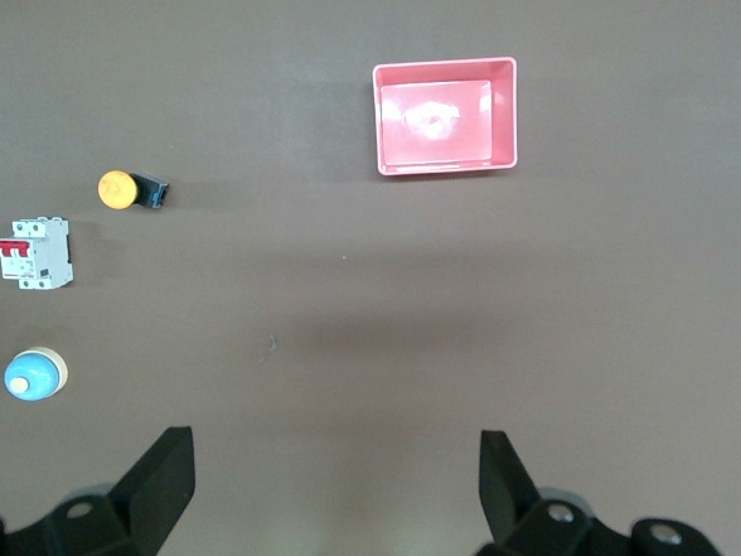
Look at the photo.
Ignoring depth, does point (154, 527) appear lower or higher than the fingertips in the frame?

lower

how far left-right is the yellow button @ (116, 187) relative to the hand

left by 0.249 m

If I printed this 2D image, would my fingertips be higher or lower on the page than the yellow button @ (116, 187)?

lower

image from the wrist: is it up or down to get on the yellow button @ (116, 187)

up

